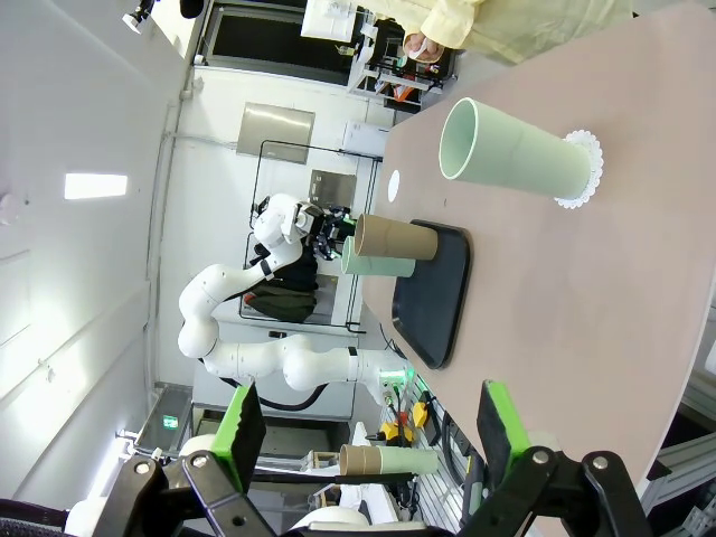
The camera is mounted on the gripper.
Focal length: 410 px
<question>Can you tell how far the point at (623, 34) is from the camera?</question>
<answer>Approximately 323 mm.</answer>
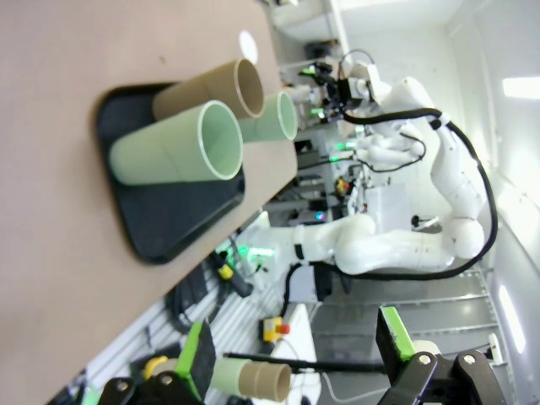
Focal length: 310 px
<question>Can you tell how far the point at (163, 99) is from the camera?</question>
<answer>Approximately 423 mm.</answer>
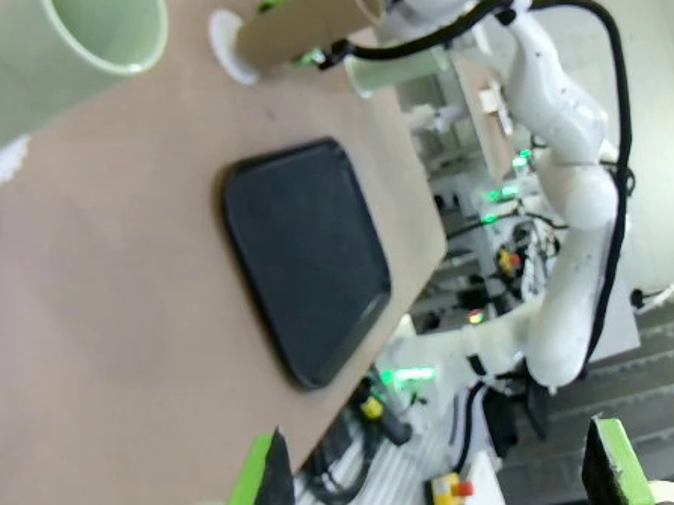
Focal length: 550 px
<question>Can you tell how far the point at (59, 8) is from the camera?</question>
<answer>Approximately 274 mm.</answer>
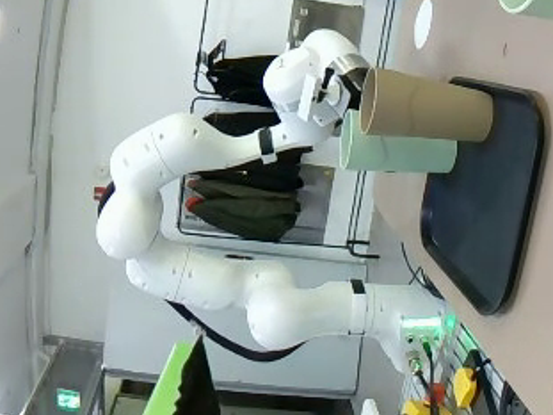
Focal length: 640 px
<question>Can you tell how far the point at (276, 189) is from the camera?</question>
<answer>Approximately 4422 mm.</answer>
